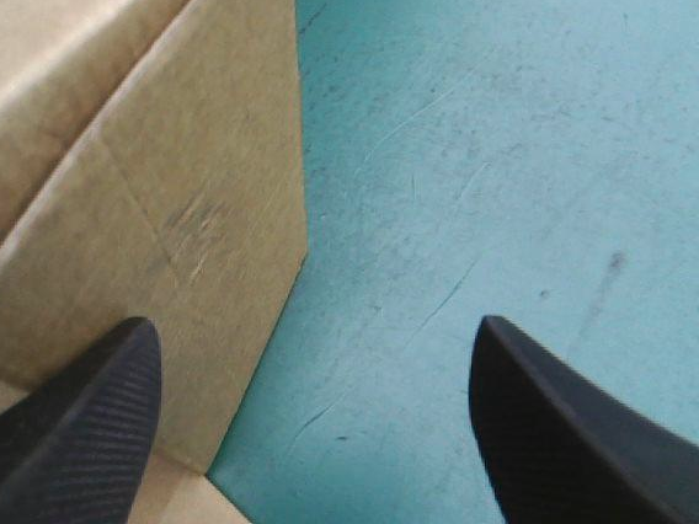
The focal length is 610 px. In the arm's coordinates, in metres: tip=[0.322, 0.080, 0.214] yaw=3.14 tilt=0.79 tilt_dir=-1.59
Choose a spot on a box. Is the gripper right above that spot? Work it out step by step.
Box: at (106, 166)
Going straight down, the gripper lands at: (298, 419)
Gap right in the image ≈ -0.033 m
Gap up in the image ≈ 0.022 m
Image right, in the arm's axes = (cos(yaw), sin(yaw)) = (cos(3.14), sin(3.14)) = (-1.000, 0.002)
Image up, in the arm's axes = (-sin(yaw), cos(yaw)) = (-0.002, -1.000)
Move = gap right × image right + gap up × image up = -0.033 × (-1.000, 0.002) + 0.022 × (-0.002, -1.000) = (0.033, -0.022) m
Goal = tip + move = (0.322, 0.080) + (0.033, -0.022) = (0.355, 0.058) m
Distance to move = √(0.033² + (-0.022)²) = 0.040 m
Lined up (within 0.02 m)? 0.040 ≥ 0.02, so no
